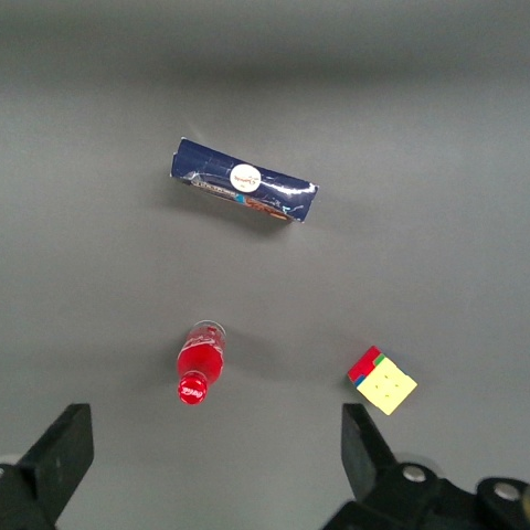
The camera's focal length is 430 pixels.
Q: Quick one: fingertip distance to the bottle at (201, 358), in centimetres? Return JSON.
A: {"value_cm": 31.2}
